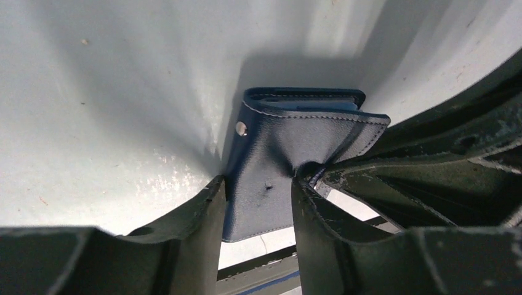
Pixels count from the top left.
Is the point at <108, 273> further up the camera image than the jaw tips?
no

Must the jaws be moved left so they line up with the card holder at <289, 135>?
no

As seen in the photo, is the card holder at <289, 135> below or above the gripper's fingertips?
above

